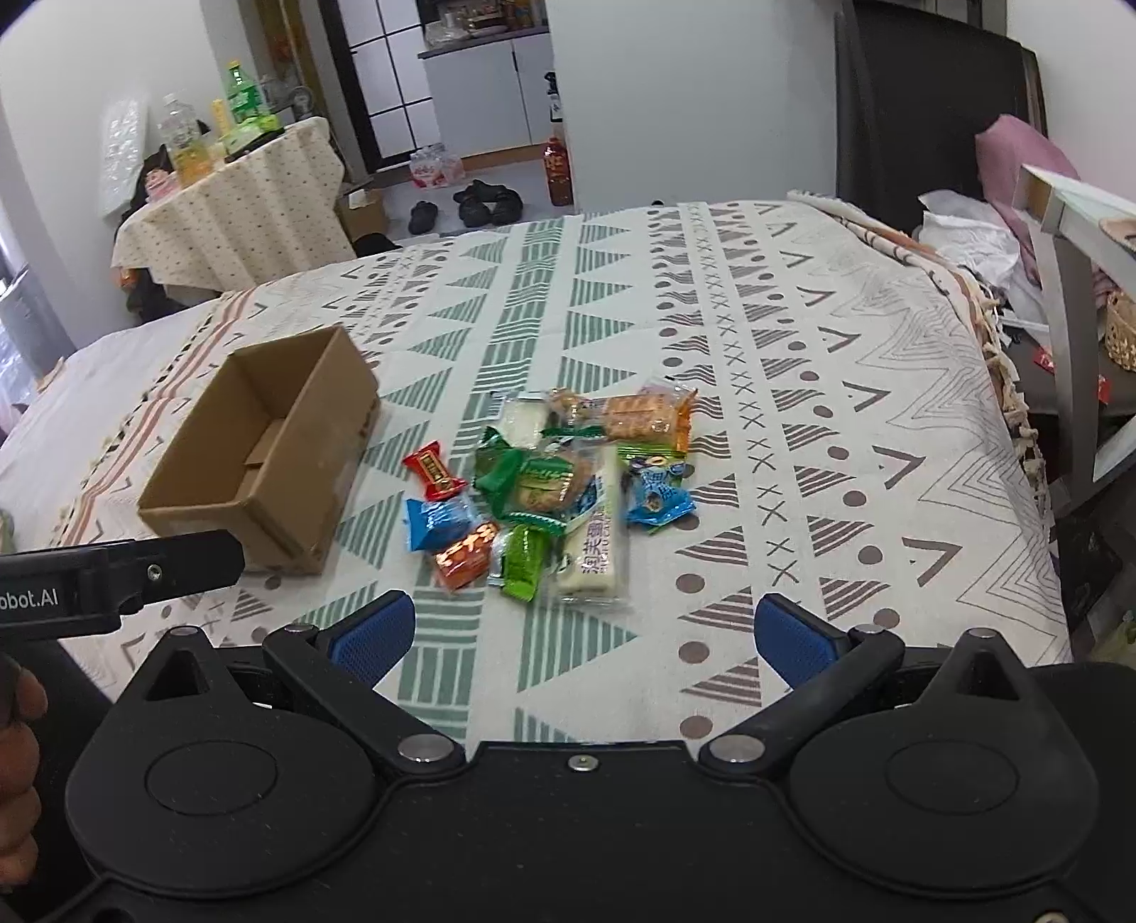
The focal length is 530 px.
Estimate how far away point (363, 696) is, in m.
0.07
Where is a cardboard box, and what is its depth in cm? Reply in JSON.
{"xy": [266, 398], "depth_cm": 47.2}
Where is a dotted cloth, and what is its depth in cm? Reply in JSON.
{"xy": [258, 219], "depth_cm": 85.6}
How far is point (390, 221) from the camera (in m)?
2.16
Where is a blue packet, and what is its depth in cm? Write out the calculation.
Location: (439, 524)
Endpoints: (441, 501), (446, 547)
Apparent size = √((446 − 441)² + (547 − 501)²) = 46 px
Real size ≈ 3.2 cm
Distance from the camera = focal length × real size ÷ apparent size = 530 × 3.2 ÷ 46 = 36.9 cm
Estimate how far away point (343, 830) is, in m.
0.04
